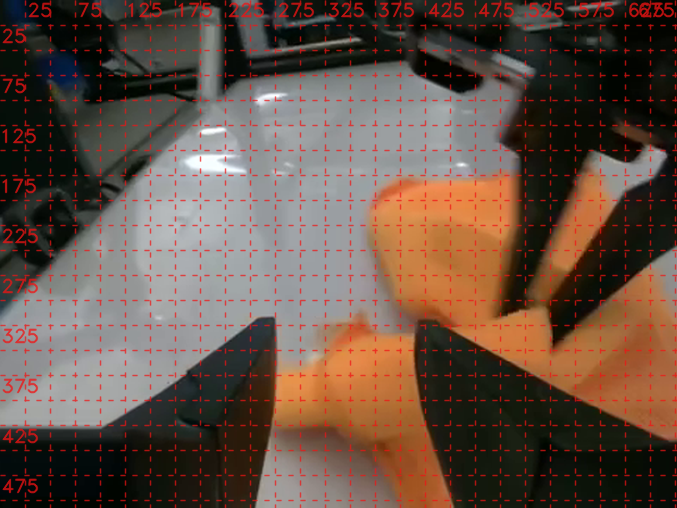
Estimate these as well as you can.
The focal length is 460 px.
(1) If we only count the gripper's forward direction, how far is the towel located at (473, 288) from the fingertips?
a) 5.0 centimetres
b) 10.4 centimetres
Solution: b
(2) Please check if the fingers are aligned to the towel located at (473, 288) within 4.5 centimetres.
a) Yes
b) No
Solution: b
